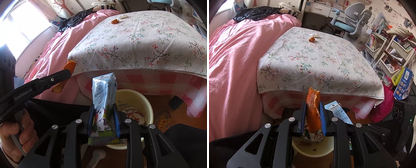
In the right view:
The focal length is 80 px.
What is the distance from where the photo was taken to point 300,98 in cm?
33.9

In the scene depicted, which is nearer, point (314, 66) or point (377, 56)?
point (314, 66)

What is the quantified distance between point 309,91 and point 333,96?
0.202 meters

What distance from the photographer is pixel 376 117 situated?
1.857 feet

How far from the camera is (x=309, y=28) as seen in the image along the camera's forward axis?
1.373 m

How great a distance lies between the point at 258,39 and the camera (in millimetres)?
198

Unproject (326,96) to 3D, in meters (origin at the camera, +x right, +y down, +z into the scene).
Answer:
(0.057, 0.049, 0.312)

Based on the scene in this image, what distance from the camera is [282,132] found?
57 millimetres

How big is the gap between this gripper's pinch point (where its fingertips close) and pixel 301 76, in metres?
0.099

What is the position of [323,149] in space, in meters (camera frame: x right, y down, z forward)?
(0.053, 0.306, 0.275)

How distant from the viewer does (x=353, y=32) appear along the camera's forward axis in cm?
71.4

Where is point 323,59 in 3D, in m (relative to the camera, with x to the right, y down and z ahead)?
(0.040, -0.085, 0.261)

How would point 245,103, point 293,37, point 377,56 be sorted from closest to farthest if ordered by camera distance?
point 245,103 < point 293,37 < point 377,56

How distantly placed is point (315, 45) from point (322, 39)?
0.132 metres

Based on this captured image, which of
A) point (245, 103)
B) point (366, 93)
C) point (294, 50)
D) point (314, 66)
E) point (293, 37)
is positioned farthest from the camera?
point (293, 37)

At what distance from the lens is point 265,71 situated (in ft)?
0.622

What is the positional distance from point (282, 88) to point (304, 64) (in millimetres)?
98

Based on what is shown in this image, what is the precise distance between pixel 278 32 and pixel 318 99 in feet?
1.320

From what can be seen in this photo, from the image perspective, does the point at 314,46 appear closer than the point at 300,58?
No

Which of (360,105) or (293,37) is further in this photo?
(360,105)

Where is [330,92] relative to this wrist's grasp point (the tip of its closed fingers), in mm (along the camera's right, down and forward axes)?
(60, -7, 124)

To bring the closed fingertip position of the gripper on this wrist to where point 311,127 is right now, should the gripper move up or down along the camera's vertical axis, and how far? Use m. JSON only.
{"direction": "down", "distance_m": 0.024}

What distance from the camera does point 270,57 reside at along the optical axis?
197 mm

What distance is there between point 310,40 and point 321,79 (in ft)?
0.729

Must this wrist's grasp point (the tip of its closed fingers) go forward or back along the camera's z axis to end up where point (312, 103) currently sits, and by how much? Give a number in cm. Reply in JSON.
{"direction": "back", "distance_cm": 1.8}

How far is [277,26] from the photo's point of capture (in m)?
0.337

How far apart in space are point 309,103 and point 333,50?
30.1 centimetres
